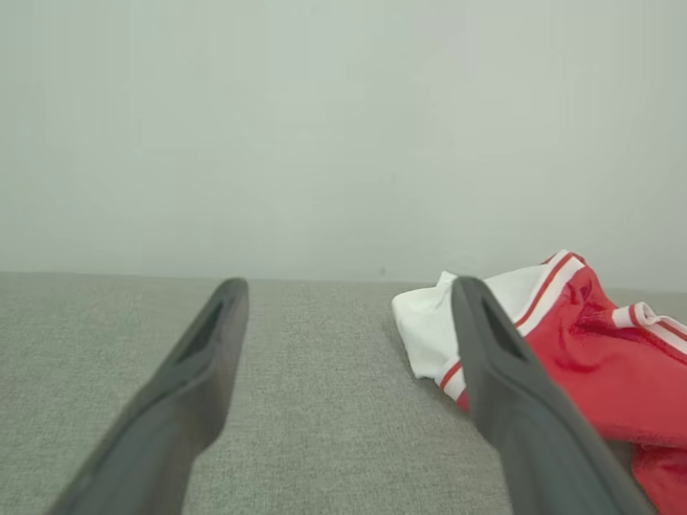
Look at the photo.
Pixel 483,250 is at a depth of 697 millimeters.
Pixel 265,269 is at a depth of 655 millimeters.
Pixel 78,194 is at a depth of 578 millimeters.
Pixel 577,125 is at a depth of 640 millimeters.
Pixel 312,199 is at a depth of 625 millimeters.
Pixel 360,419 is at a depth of 279 millimeters.
